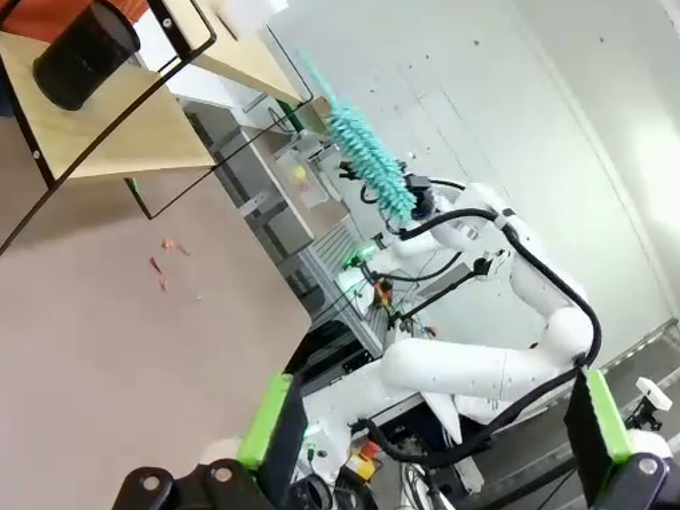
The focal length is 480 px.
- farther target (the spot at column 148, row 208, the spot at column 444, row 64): The spot at column 444, row 64.
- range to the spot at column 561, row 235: 11.5 feet.
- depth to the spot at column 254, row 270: 3.6 feet.
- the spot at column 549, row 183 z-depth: 11.2 feet.
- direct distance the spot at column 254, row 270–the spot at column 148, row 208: 1.1 feet.
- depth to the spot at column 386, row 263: 7.2 feet.
